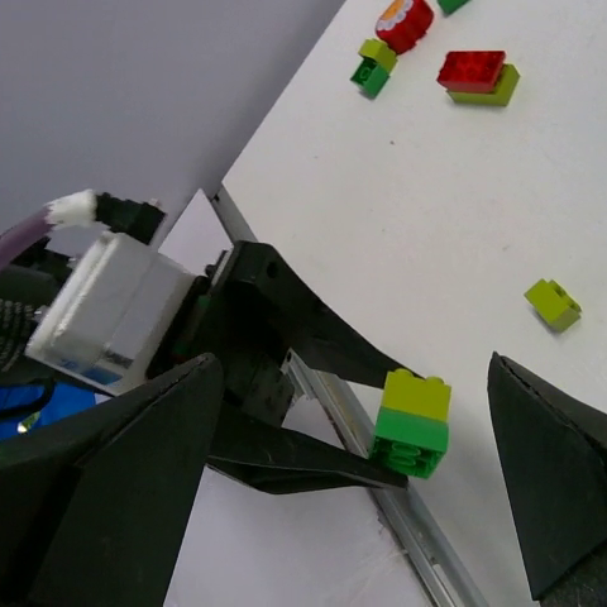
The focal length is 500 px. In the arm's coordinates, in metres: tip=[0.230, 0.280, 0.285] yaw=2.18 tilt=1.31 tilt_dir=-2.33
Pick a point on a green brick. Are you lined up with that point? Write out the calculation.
Green brick: pixel (410, 443)
Where the gripper would land if lowered straight down: (594, 440)
Error right in the picture ~ -0.031 m
Error up in the picture ~ -0.015 m
Picture right, in the arm's axes = (cos(yaw), sin(yaw)) = (cos(2.18), sin(2.18)) = (-0.572, 0.820)
Picture up, in the arm's axes = (-sin(yaw), cos(yaw)) = (-0.820, -0.572)
Move = error right * picture right + error up * picture up = -0.031 * (-0.572, 0.820) + (-0.015) * (-0.820, -0.572) = (0.030, -0.017) m
New position = tip + move = (0.230, 0.280) + (0.030, -0.017) = (0.260, 0.263) m
Distance to move = sqrt(0.030**2 + (-0.017)**2) = 0.034 m
Lined up (within 0.02 m)? 0.034 >= 0.02, so no
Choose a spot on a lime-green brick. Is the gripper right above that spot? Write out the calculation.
Lime-green brick: pixel (559, 310)
Where the gripper would land if lowered straight down: (594, 440)
Error right in the picture ~ -0.003 m
Error up in the picture ~ 0.090 m
Picture right, in the arm's axes = (cos(yaw), sin(yaw)) = (cos(2.18), sin(2.18)) = (-0.572, 0.820)
Picture up, in the arm's axes = (-sin(yaw), cos(yaw)) = (-0.820, -0.572)
Move = error right * picture right + error up * picture up = -0.003 * (-0.572, 0.820) + 0.090 * (-0.820, -0.572) = (-0.072, -0.054) m
New position = tip + move = (0.230, 0.280) + (-0.072, -0.054) = (0.158, 0.226) m
Distance to move = sqrt((-0.072)**2 + (-0.054)**2) = 0.090 m
Lined up (within 0.02 m)? 0.090 >= 0.02, so no
